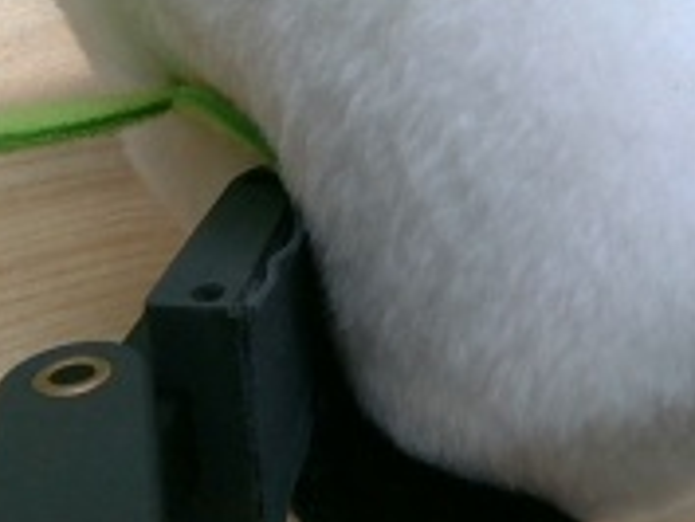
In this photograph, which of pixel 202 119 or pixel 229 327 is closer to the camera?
pixel 229 327

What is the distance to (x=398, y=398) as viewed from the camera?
8.7 centimetres

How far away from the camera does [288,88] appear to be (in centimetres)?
8.4

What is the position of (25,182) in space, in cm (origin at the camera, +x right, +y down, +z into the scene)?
(-5.8, -1.5, 16.4)

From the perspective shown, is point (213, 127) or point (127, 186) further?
point (127, 186)

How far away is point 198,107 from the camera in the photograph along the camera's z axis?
0.335ft

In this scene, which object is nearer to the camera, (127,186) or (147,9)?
(147,9)

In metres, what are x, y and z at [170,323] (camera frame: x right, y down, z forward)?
(-0.014, 0.005, 0.073)

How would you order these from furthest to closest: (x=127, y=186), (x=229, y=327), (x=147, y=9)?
(x=127, y=186), (x=147, y=9), (x=229, y=327)

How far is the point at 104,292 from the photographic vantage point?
0.511 feet

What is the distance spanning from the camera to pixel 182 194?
0.130 m

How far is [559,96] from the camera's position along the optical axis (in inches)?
2.92

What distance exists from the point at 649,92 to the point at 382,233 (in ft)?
0.092

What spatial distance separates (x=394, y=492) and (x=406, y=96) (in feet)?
0.134

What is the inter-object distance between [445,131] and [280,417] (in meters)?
0.030

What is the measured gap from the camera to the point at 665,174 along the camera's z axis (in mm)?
74

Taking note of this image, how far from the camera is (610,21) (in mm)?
73

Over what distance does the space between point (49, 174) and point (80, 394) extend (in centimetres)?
10.6

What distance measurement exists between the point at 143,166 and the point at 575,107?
0.265 ft

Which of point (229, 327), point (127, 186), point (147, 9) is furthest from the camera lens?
point (127, 186)

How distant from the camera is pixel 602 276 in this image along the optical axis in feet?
0.250

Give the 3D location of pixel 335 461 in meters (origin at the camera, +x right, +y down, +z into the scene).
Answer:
(-0.001, 0.021, 0.093)

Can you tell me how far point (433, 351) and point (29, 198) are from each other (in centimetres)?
10.5
